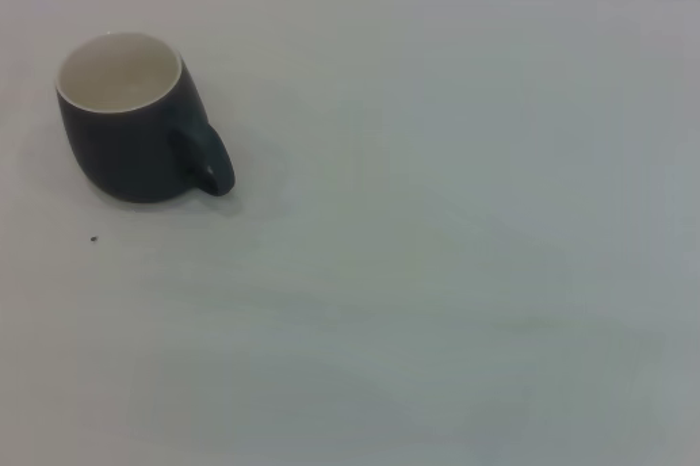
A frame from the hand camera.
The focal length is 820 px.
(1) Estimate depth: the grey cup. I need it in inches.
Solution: About 21.3 inches from the camera.
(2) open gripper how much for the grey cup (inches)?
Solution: 3.7 inches, roughly.
